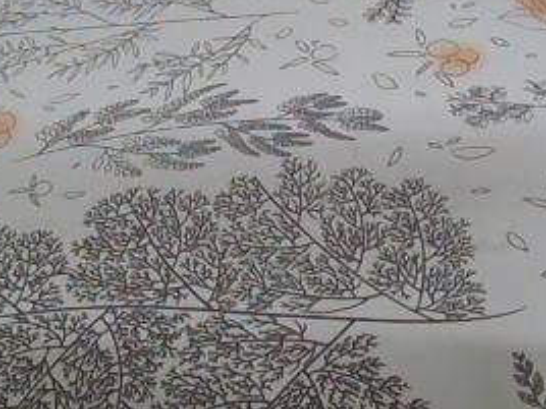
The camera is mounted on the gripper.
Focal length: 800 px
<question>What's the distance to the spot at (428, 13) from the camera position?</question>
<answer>10.4 inches</answer>
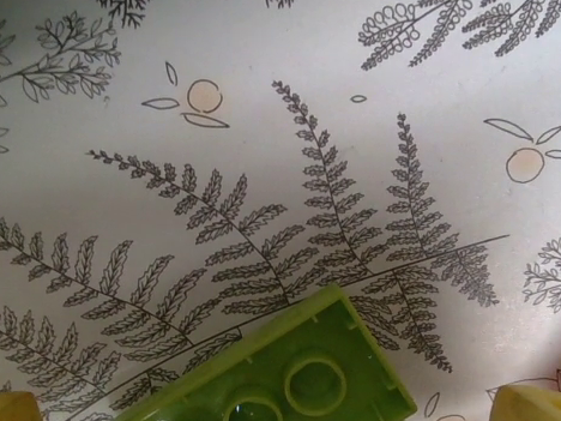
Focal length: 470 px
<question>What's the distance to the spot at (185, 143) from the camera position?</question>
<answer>4.1 inches</answer>
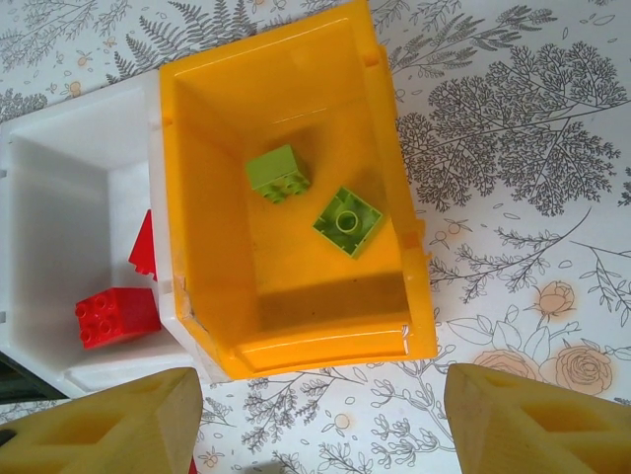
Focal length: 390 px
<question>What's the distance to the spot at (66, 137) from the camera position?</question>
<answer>9.9 inches</answer>
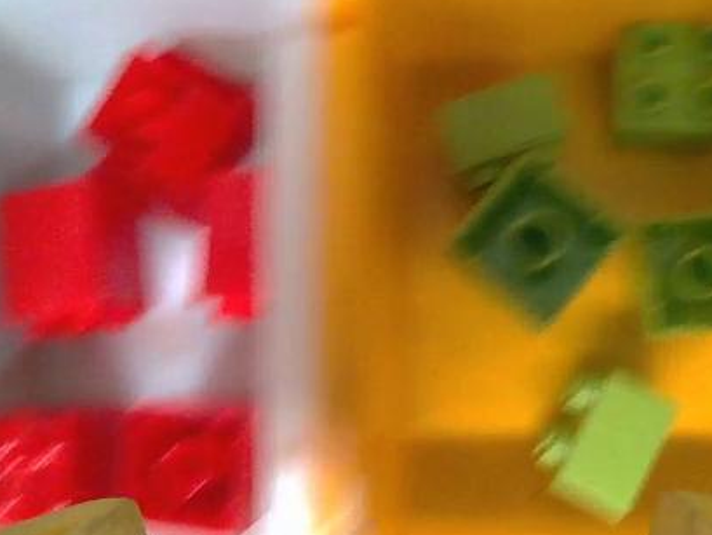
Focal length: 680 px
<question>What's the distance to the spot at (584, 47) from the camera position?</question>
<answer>8.0 inches</answer>
